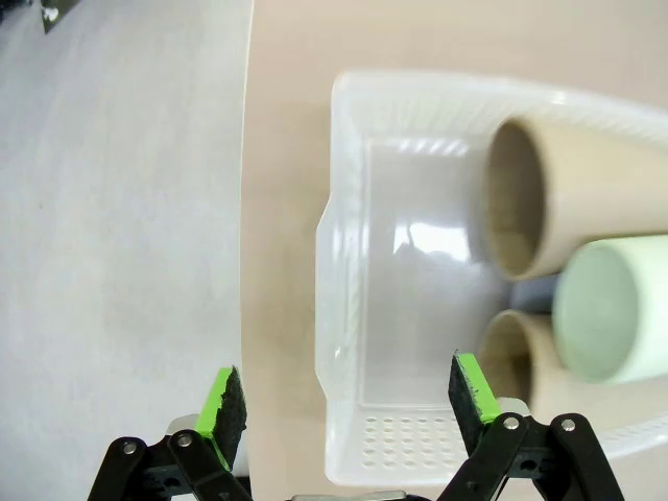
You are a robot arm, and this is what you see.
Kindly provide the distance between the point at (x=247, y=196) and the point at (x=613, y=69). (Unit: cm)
about 28.8 centimetres
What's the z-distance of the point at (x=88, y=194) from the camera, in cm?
about 115.3 centimetres
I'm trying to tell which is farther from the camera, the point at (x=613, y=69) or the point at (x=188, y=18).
the point at (x=188, y=18)
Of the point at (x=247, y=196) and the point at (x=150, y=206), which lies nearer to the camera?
the point at (x=247, y=196)
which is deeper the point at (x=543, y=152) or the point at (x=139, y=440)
the point at (x=543, y=152)
